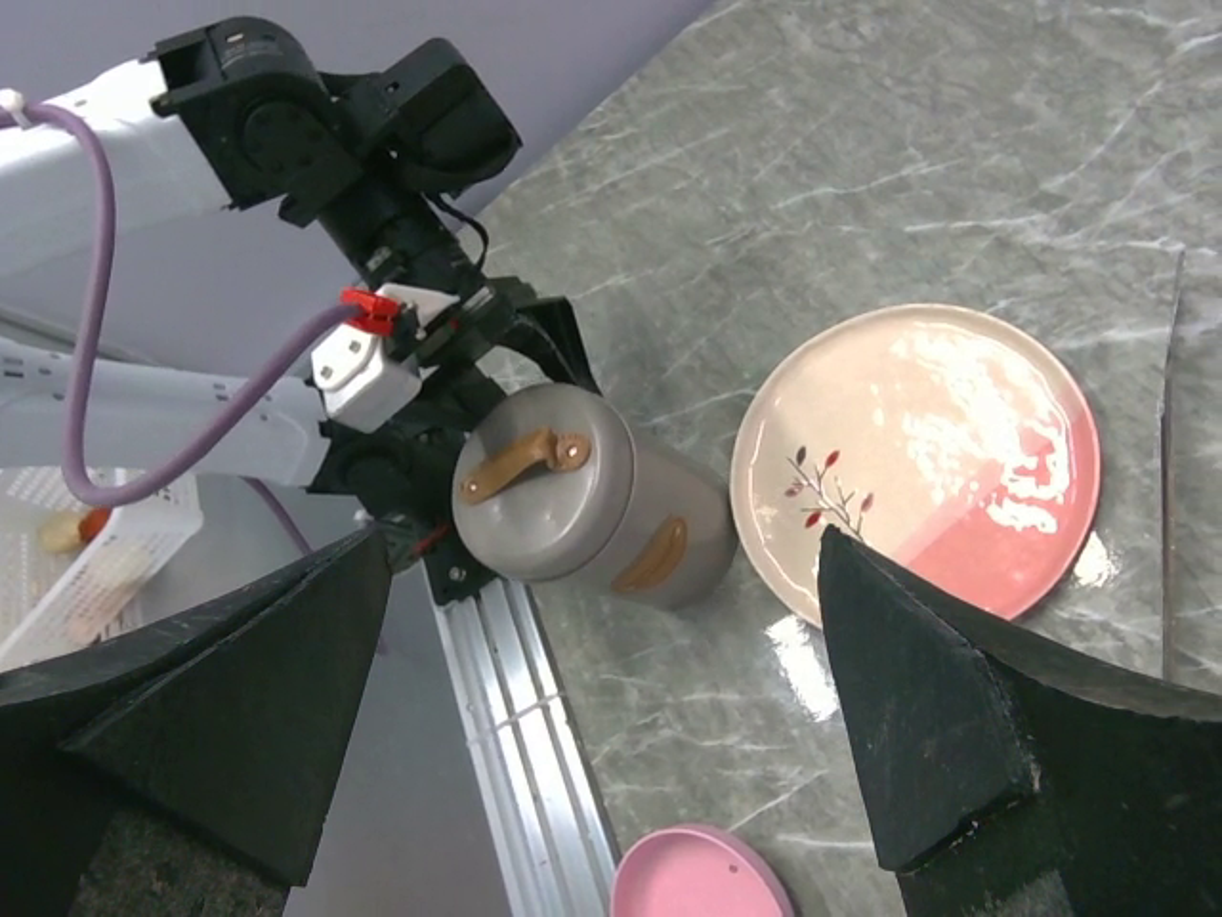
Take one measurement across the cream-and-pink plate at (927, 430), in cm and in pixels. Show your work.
True size ≈ 20.9 cm
Opposite edges: (733, 468), (1099, 457)
Apparent size = √((1099 - 733)² + (468 - 457)²) = 366 px
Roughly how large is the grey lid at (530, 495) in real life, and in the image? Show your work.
True size ≈ 10.6 cm
Opposite edges: (473, 554), (613, 413)
Apparent size = √((613 - 473)² + (554 - 413)²) = 199 px
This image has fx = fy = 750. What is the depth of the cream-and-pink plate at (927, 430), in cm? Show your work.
Depth = focal length · true size / apparent size = 750 · 20.9 / 366 = 42.8 cm
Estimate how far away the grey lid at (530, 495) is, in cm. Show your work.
Depth = focal length · true size / apparent size = 750 · 10.6 / 199 = 39.9 cm
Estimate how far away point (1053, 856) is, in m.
0.067
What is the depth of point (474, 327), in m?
0.382
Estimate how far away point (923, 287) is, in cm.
48.2
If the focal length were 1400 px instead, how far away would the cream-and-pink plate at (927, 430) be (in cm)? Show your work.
Depth = focal length · true size / apparent size = 1400 · 20.9 / 366 = 79.9 cm
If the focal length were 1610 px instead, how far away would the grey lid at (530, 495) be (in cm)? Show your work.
Depth = focal length · true size / apparent size = 1610 · 10.6 / 199 = 85.8 cm
